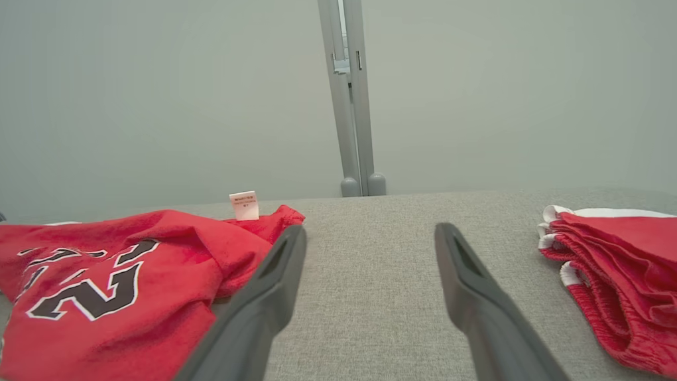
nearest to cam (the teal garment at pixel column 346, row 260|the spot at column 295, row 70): not in this picture
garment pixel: column 132, row 248
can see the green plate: no
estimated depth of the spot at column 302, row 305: 9.7 inches
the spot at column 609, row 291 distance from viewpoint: 7.9 inches
